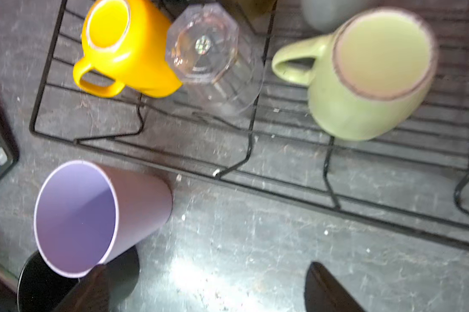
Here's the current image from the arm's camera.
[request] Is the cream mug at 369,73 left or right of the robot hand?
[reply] right
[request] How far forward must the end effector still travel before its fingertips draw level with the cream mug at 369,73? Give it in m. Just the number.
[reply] 0.110
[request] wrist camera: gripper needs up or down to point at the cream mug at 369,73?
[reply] up
